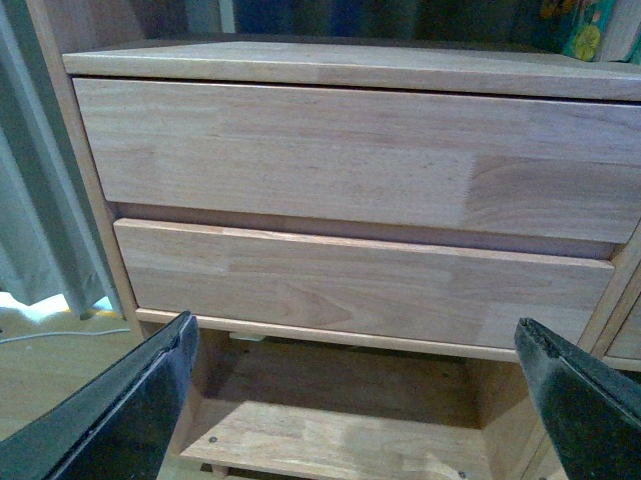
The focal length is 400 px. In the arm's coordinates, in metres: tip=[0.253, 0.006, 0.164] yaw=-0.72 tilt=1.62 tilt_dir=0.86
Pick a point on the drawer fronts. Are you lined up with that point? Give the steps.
Drawer fronts: pixel (340, 150)
Where the gripper would land, going straight down: below the picture
Gap right in the picture ≈ 0.010 m
Gap up in the picture ≈ 0.286 m
Picture right, in the arm's axes = (cos(yaw), sin(yaw)) = (cos(-0.72), sin(-0.72)) = (0.752, -0.659)
Picture up, in the arm's axes = (-sin(yaw), cos(yaw)) = (0.659, 0.752)
Move = gap right · picture right + gap up · picture up = 0.010 · (0.752, -0.659) + 0.286 · (0.659, 0.752) = (0.196, 0.208) m
Goal = tip + move = (0.253, 0.006) + (0.196, 0.208) = (0.449, 0.214) m
Distance to move = √(0.196² + 0.208²) = 0.286 m
Lined up (within 0.02 m)? 0.286 ≥ 0.02, so no
